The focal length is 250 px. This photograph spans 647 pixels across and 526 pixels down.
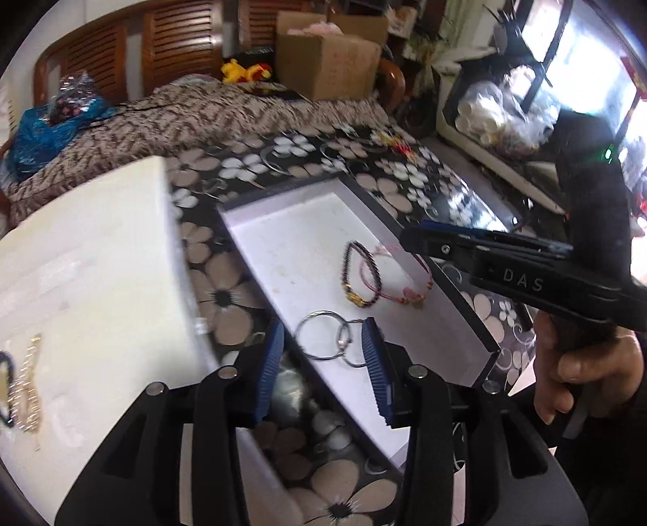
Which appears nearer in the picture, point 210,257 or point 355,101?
point 210,257

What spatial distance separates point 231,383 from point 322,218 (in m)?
0.25

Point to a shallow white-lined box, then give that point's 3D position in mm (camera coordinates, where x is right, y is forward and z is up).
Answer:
[291,243], at (-31, 270, 25)

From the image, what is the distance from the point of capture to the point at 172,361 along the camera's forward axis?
0.346ft

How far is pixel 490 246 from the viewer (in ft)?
0.32

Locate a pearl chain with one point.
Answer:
[28,389]

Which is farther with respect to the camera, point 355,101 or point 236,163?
point 355,101

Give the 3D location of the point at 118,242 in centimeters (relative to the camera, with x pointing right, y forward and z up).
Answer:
(-14.2, 13.2, 1.6)

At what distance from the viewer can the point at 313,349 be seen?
0.688ft

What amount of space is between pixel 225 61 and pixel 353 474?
4.471ft

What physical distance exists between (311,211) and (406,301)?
0.16 m

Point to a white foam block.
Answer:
(81, 283)

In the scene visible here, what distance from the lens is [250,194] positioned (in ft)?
0.82

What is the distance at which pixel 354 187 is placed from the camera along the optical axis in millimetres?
300

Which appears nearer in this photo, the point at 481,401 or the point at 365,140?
the point at 481,401

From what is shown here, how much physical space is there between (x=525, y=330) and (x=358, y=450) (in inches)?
11.86

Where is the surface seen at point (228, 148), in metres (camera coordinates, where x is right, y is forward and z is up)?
(-0.152, 0.360, 0.194)

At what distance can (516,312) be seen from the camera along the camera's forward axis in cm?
28.6

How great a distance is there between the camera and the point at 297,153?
378mm

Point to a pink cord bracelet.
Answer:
(400, 279)

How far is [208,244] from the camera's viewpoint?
0.843 feet
